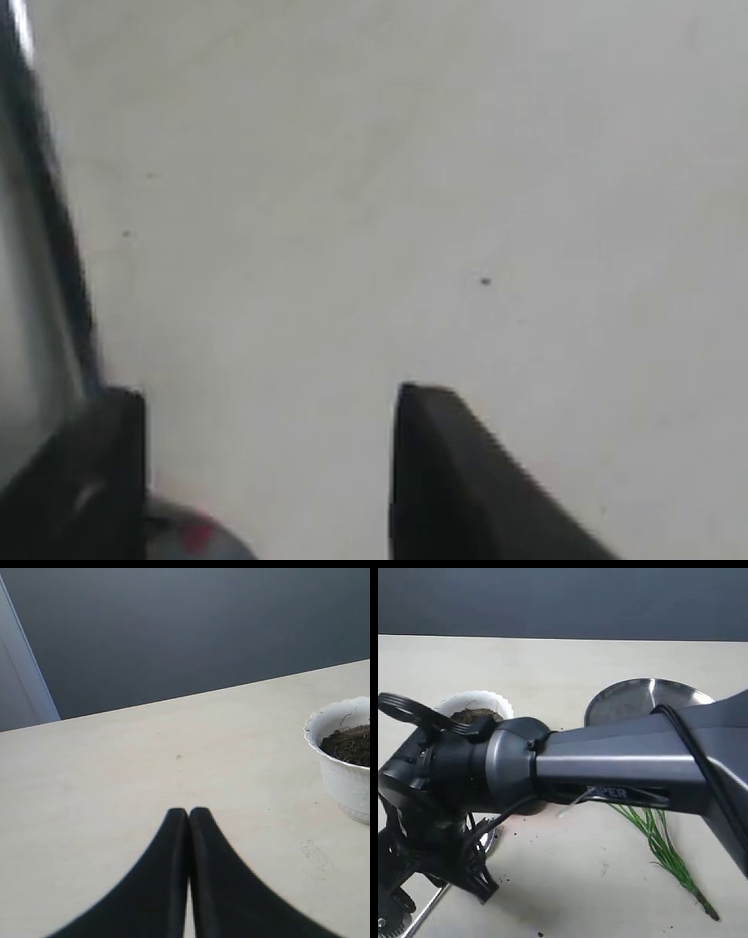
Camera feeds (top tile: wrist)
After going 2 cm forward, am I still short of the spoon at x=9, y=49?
Yes.
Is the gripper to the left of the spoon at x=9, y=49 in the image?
No.
